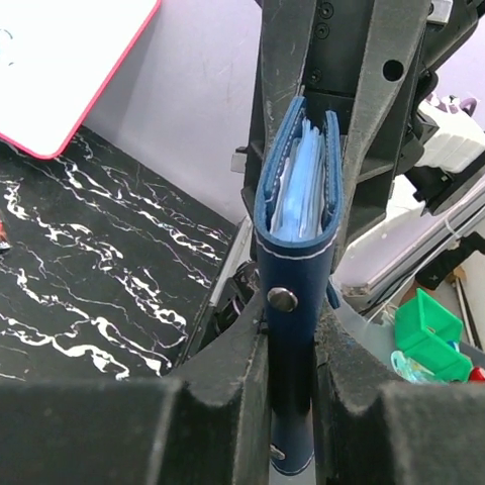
Checking: how far is the wallet from my camera right now? Round it.
10 cm
